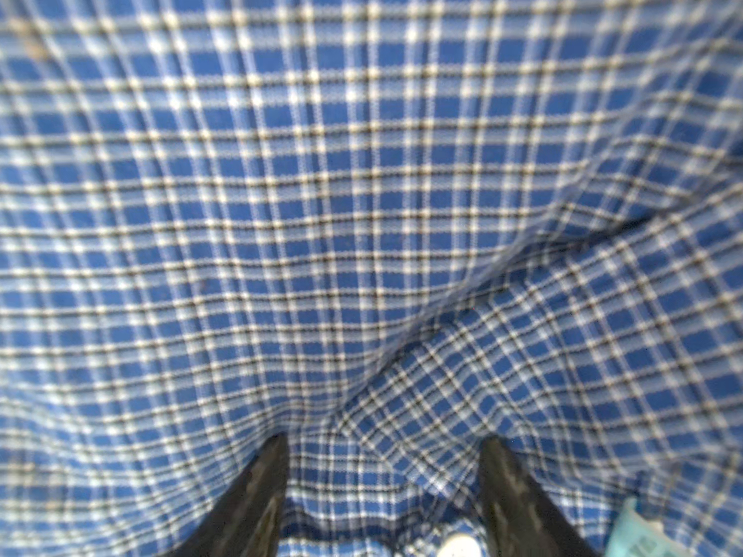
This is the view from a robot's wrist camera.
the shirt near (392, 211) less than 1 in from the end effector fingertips no
